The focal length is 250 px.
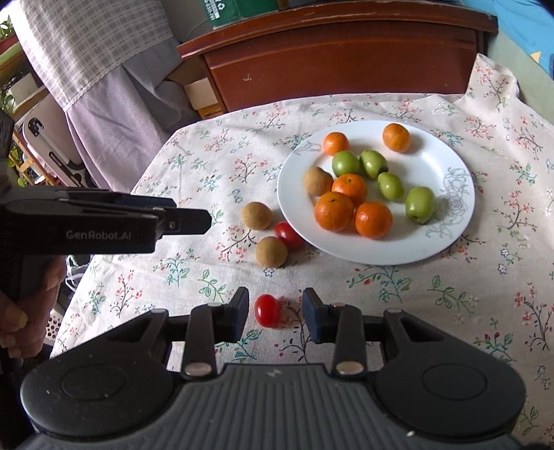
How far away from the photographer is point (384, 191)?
8.60 inches

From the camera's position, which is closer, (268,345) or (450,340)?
(450,340)

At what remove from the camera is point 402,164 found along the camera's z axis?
247 millimetres

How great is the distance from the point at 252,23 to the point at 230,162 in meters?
0.210

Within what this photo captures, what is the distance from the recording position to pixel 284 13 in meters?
0.249

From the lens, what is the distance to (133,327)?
0.074 metres

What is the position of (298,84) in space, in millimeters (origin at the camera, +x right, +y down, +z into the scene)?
(40, -233, 356)

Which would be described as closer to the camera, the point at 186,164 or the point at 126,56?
the point at 186,164

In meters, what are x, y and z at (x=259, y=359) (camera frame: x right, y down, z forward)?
(-0.010, 0.094, 0.175)

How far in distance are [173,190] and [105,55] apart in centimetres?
42.0

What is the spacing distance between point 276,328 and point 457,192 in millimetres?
207

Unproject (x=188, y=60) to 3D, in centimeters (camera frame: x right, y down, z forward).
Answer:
(-24.3, -49.5, 58.8)

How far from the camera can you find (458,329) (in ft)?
0.463

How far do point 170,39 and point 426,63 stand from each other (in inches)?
25.02

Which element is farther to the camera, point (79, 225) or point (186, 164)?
point (186, 164)

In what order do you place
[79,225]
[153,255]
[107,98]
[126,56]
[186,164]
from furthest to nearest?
[107,98], [126,56], [186,164], [153,255], [79,225]

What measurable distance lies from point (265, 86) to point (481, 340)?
42.9 cm

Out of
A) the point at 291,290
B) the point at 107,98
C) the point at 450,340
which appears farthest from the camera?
the point at 107,98

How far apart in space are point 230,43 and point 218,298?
347mm

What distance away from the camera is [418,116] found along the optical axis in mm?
297

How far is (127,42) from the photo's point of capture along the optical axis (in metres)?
0.398

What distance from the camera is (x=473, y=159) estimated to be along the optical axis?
0.736 feet

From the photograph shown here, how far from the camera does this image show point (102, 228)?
0.103m
